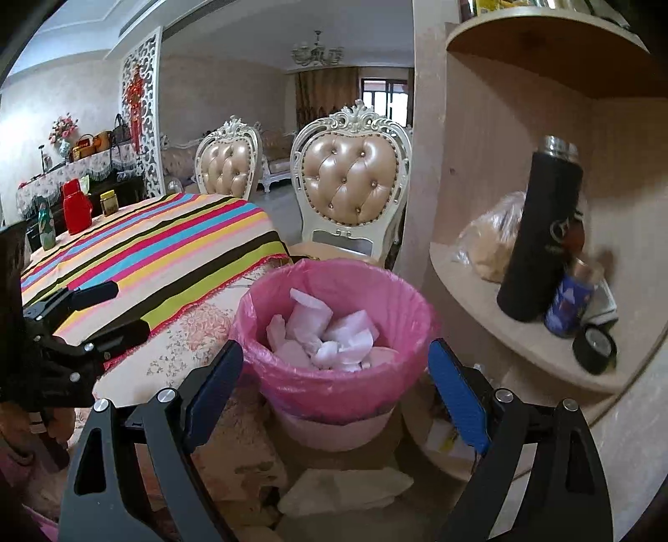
Which one's nearer, the spot at (517, 375) or the spot at (266, 337)?
=> the spot at (266, 337)
How far is the spot at (320, 148) from the spot at (517, 375)? Report lengths in inches. No need to be exact. Don't use digits.
=> forty-two inches
Kindly provide the distance between the spot at (366, 465) and the spot at (266, 337). Report lengths in inches. No need to be exact. Don't use digits.
=> fifteen inches
